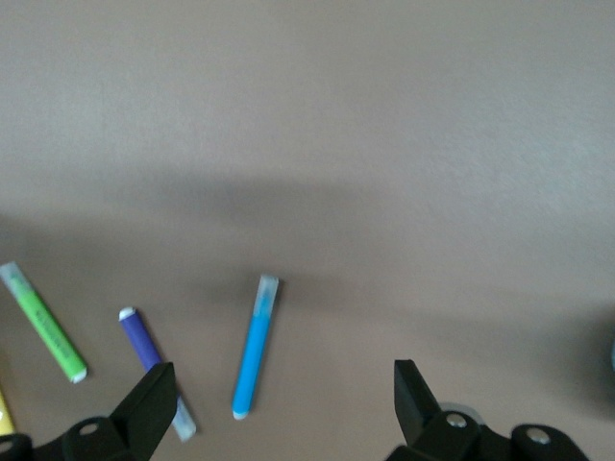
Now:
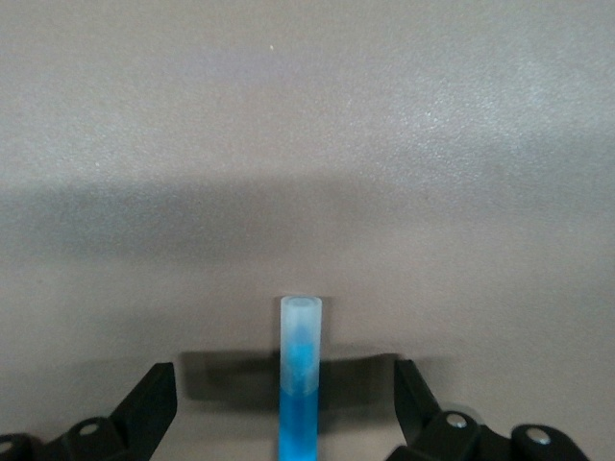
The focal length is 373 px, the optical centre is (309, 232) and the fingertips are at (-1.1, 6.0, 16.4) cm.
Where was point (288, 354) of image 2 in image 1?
[259, 299]
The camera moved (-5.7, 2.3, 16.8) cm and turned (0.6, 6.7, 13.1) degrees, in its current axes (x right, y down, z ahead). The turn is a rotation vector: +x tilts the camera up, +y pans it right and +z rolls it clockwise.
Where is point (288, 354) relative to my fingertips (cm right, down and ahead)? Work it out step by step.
Same point in image 1: (259, 299)
Lens distortion: small
With the camera's turn undone = (259, 299) rotated by (-0.6, -6.7, -13.1) degrees = (231, 319)
Shift in x = 231 - 288 = -57 px
Pixels from centre = 231 - 309 = -78 px
Depth = (focal length * move right - pixels from centre * move ahead) / shift = (373 * (-5.7) - (-78) * 16.8) / (-57) = (-2126.1 - (-1310.4)) / (-57) = -815.7 / (-57) = 14.3 cm
Right of the camera = (x - centre x) * depth / focal length = (288 - 309) * 14.3 / 373 = -0.8 cm
Down from the camera = (y - centre y) * depth / focal length = (354 - 232) * 14.3 / 373 = 4.7 cm
Offset = (right, down, depth) - fingertips = (-0.8, 4.7, 14.3) - (-1.1, 6.0, 16.4) = (0.3, -1.3, -2.1) cm
Would the fingertips close on that exact spot? maybe
